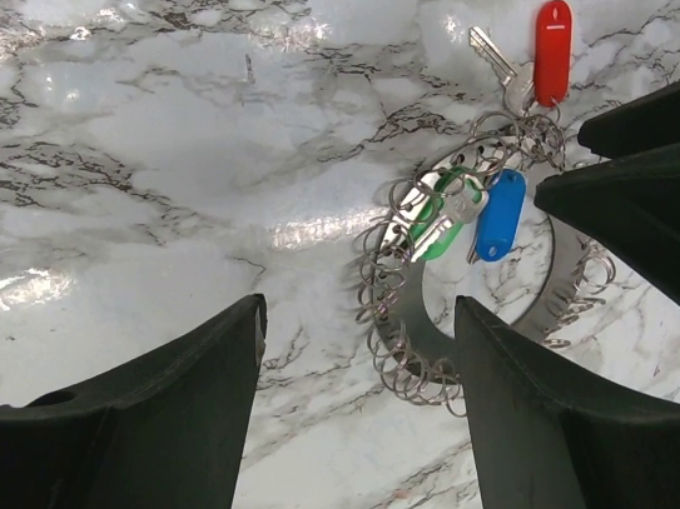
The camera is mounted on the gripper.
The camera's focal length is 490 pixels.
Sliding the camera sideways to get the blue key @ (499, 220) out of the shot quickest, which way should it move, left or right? left
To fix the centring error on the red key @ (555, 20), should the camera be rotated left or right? right
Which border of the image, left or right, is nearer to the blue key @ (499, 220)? right
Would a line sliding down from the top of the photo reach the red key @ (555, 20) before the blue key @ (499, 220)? yes
